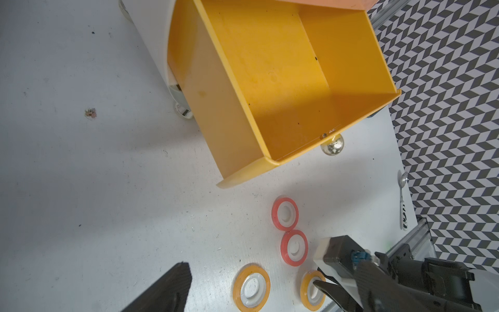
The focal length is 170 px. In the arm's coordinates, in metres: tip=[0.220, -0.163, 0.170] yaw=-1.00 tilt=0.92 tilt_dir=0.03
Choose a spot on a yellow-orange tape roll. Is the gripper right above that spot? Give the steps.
Yellow-orange tape roll: pixel (252, 285)
Where the gripper would land: (191, 236)
Offset right in the image ~ 0.091 m
Offset up in the image ~ -0.067 m
Image right, in the arm's axes = (cos(yaw), sin(yaw)) = (cos(-1.00), sin(-1.00)) = (0.540, -0.841)
Image up, in the arm's axes = (-sin(yaw), cos(yaw)) = (0.841, 0.540)
Move = offset right * image right + offset up * image up = 0.091 * (0.540, -0.841) + (-0.067) * (0.841, 0.540) = (-0.007, -0.113) m
Goal = tip + move = (0.220, -0.163) + (-0.007, -0.113) = (0.213, -0.276) m
Length of the move = sqrt((-0.007)**2 + (-0.113)**2) = 0.113 m
Lined up (within 0.02 m)? 0.113 >= 0.02, so no
